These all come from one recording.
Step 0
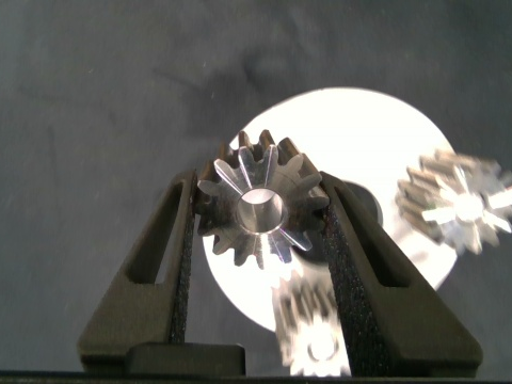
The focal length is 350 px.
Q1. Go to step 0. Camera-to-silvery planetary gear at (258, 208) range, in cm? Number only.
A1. 11.1

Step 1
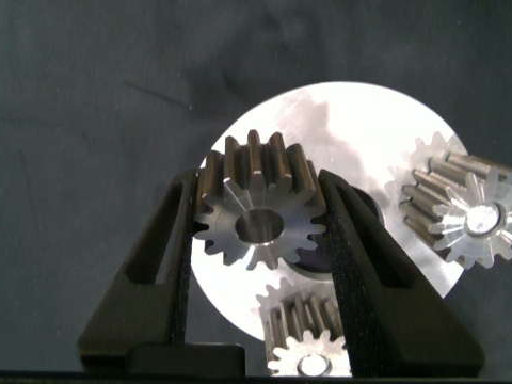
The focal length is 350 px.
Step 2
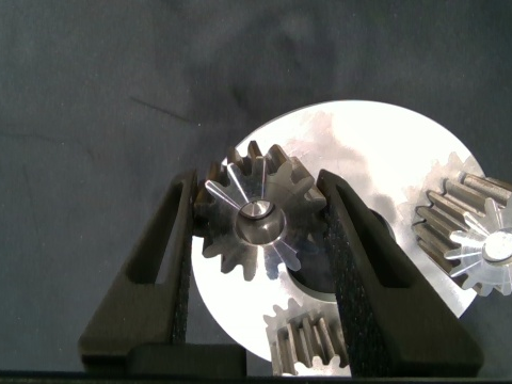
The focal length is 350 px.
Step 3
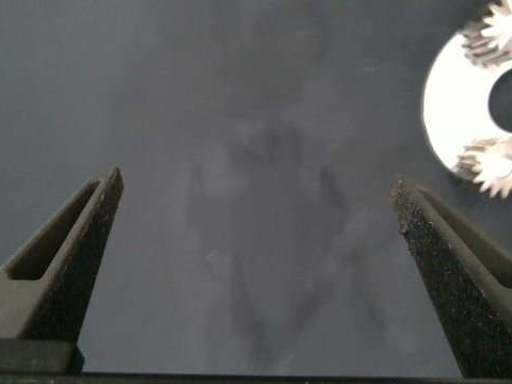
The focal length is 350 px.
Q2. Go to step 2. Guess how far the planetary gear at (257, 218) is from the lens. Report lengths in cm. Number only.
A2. 11.5

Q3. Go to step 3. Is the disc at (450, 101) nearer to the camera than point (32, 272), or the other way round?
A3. point (32, 272)

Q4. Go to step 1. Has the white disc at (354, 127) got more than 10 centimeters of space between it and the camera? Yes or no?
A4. Yes

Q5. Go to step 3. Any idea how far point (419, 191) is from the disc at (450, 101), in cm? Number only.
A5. 20.1

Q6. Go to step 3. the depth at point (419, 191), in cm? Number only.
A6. 11.5

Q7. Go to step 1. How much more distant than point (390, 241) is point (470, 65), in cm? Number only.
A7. 6.3

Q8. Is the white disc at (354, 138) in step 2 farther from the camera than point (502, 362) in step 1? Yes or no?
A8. No

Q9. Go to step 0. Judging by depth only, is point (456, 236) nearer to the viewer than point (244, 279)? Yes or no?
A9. Yes

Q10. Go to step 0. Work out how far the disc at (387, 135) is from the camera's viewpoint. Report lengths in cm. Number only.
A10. 17.6

